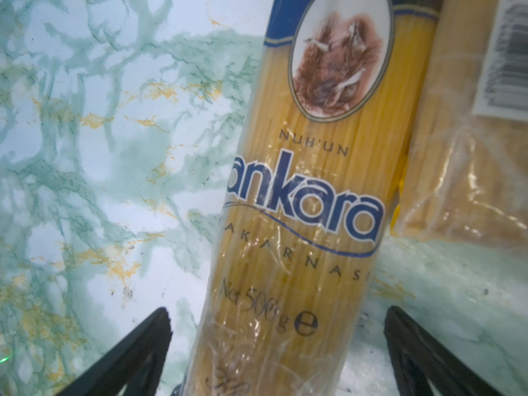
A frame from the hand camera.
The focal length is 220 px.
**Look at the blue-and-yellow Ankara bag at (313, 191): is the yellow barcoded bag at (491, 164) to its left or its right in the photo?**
right

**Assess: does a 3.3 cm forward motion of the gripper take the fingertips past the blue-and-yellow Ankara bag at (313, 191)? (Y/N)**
Y

